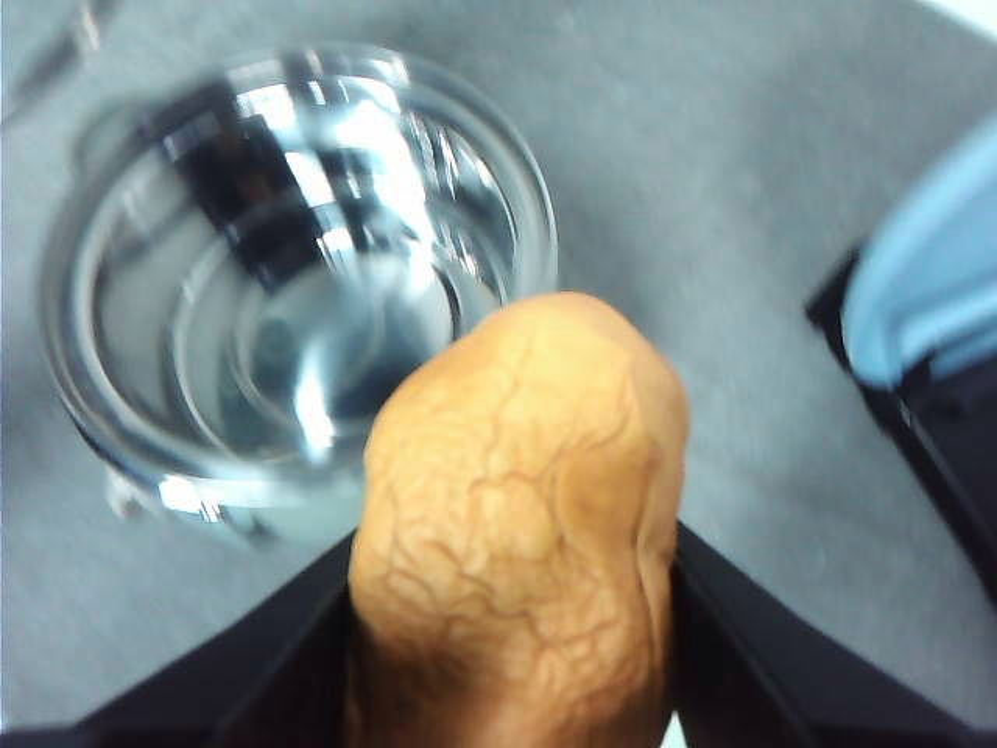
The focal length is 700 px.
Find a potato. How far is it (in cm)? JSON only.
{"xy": [514, 546], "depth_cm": 8.1}
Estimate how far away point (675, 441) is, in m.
0.095
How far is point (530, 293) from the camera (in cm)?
31.3
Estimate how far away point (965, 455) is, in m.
0.410
